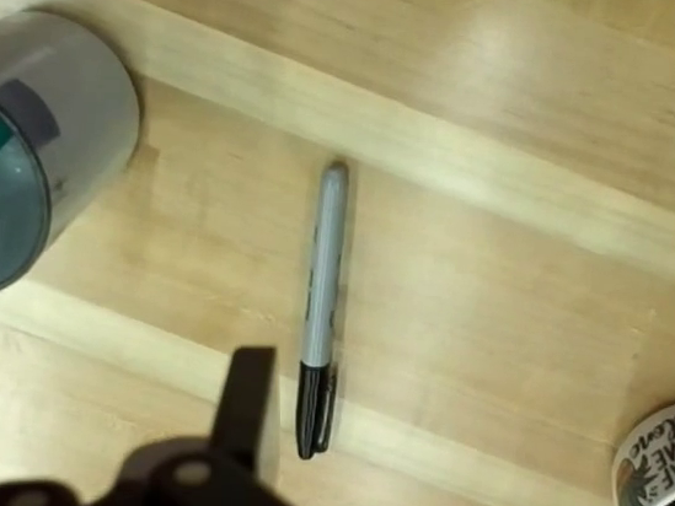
depth reading for point (x=654, y=27):
0.310 m.
estimated depth of point (x=299, y=194):
0.354 m.
camera range to point (x=20, y=473):
0.434 m.
point (x=144, y=136) depth:
0.353 m.
